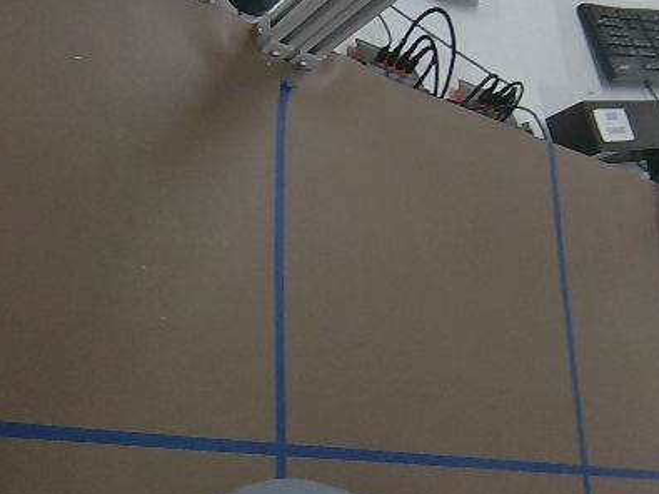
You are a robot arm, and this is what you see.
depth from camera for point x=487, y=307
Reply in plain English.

The depth at point x=487, y=307 is 756 millimetres.

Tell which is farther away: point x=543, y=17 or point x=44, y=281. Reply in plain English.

When point x=543, y=17 and point x=44, y=281 are compared by camera distance, the farther is point x=543, y=17.

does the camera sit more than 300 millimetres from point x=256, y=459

Yes.

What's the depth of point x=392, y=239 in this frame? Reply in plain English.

The range from the camera to point x=392, y=239 is 725 millimetres.

